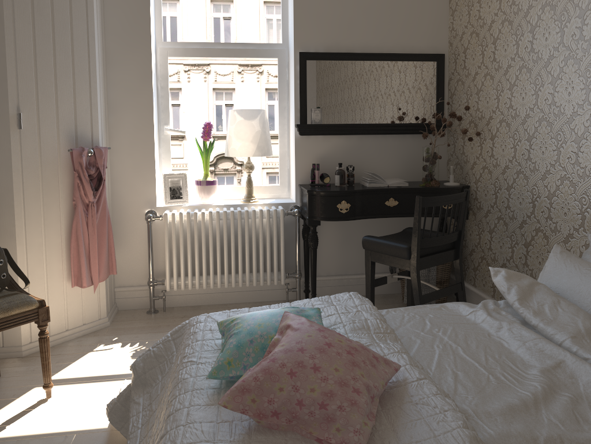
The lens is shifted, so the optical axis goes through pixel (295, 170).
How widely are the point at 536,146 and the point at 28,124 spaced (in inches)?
107

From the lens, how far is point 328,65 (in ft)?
11.6

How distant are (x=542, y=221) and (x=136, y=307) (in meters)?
2.59

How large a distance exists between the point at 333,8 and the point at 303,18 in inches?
8.9

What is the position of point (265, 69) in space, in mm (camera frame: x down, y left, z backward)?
(-739, 218, -3733)

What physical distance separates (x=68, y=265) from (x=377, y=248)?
5.85ft

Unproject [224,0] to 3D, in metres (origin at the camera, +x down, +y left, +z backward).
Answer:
(-1.23, 0.52, -3.68)

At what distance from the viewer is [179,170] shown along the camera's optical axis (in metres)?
3.70

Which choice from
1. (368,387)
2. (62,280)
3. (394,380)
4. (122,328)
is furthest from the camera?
(122,328)

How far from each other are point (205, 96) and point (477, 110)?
6.13ft

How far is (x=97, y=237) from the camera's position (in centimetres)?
307

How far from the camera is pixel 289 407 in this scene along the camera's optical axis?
117 cm

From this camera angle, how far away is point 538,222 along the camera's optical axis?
2.68 metres

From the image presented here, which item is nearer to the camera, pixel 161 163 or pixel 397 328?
pixel 397 328

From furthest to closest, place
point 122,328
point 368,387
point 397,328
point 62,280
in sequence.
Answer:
point 122,328 → point 62,280 → point 397,328 → point 368,387

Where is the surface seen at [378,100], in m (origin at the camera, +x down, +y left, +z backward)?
(-0.49, -0.59, -3.61)

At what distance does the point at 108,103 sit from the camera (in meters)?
3.35

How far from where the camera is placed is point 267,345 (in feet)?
4.72

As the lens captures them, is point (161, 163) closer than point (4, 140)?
No

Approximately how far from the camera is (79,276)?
9.64ft

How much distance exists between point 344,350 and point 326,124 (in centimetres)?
236

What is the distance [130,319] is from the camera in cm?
328

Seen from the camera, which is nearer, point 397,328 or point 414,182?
point 397,328
